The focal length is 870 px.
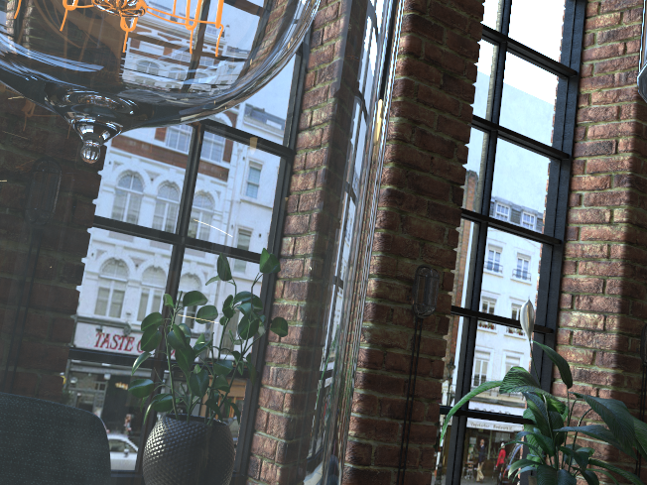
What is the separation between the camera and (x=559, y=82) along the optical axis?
359 cm

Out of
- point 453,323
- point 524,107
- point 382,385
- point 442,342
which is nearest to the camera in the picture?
point 382,385

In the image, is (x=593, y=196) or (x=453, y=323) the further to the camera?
(x=593, y=196)

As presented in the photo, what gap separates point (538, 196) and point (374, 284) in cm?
122

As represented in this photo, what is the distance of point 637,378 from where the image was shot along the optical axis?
3.38 meters

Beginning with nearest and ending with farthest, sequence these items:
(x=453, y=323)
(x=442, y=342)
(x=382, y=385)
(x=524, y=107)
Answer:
(x=382, y=385)
(x=442, y=342)
(x=453, y=323)
(x=524, y=107)

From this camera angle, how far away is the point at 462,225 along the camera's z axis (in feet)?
10.5

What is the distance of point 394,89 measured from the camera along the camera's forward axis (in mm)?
2601

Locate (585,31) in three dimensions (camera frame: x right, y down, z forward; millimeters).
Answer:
(1045, -854, 3632)

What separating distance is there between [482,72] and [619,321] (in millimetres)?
1016

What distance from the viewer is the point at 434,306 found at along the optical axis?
2.56 meters

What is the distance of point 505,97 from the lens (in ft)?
11.0

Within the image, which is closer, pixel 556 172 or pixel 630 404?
pixel 630 404

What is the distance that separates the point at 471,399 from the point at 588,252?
28.9 inches

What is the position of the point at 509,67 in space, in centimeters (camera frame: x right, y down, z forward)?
(70, -66, 338)

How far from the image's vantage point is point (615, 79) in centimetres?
350

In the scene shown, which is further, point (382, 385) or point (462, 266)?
point (462, 266)

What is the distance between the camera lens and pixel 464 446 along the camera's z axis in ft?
10.5

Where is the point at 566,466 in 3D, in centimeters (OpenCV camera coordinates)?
(86, 80, 337)

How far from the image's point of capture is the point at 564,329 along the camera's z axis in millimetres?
3468

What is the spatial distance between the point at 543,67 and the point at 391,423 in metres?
1.68

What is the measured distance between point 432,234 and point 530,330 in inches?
25.2

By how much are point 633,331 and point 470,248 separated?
0.67 meters
